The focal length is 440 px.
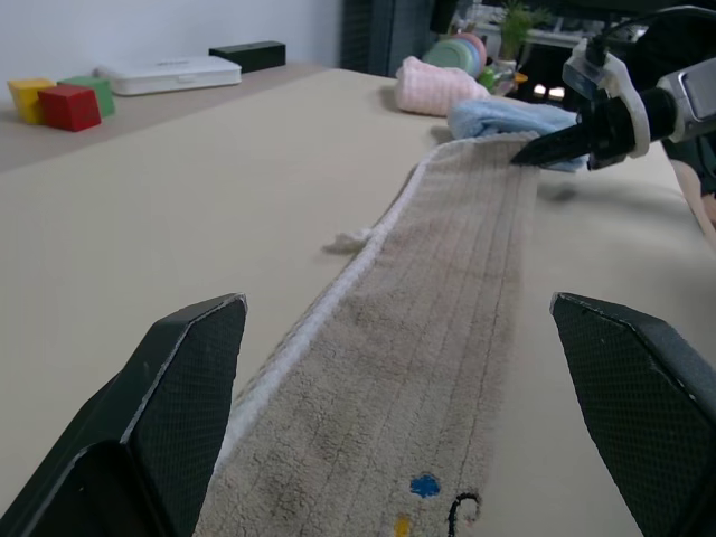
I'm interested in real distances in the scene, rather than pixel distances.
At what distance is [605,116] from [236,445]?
40.0cm

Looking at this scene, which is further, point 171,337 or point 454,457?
point 454,457

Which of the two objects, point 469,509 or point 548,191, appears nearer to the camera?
point 469,509

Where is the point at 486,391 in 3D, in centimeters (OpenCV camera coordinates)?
(6.3, 5.9, 21.5)

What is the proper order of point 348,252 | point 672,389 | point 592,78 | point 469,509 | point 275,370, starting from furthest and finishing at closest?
point 592,78
point 348,252
point 275,370
point 469,509
point 672,389

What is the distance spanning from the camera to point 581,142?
0.406 meters

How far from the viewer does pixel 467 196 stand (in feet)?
1.356

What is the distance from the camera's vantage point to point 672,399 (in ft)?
0.207

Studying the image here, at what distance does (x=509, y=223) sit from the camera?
14.76 inches

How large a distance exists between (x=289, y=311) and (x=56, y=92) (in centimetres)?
42.1

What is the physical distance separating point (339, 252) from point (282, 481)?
6.79 inches

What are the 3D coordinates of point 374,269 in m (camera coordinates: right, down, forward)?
(0.011, -0.001, 0.295)

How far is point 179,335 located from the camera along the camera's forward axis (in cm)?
7.1

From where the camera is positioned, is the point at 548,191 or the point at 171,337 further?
the point at 548,191

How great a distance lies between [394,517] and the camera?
0.160 m

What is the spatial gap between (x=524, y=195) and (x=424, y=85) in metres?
0.303

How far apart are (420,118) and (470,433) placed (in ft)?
1.771

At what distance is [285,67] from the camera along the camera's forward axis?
85.8 centimetres

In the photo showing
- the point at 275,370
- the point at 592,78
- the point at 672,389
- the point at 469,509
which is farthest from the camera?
the point at 592,78

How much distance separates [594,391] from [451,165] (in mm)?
422

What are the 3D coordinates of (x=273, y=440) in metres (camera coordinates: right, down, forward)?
(-0.035, 0.070, 0.181)

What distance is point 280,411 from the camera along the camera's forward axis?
0.194m

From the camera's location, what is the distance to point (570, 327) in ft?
0.308
